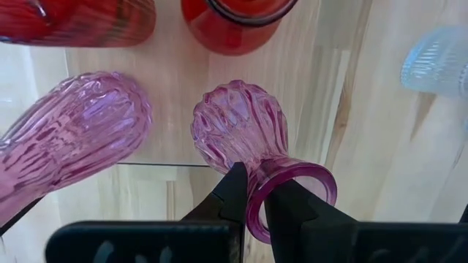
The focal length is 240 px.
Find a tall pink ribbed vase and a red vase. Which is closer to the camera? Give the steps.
Tall pink ribbed vase: pixel (80, 130), depth ≈ 13.0 cm
Red vase: pixel (54, 23), depth ≈ 7.8 cm
Comparison: 7.8 < 13.0
Closer to the camera: red vase
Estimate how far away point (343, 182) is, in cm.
30.1
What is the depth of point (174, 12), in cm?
17.8
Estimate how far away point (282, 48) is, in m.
0.195
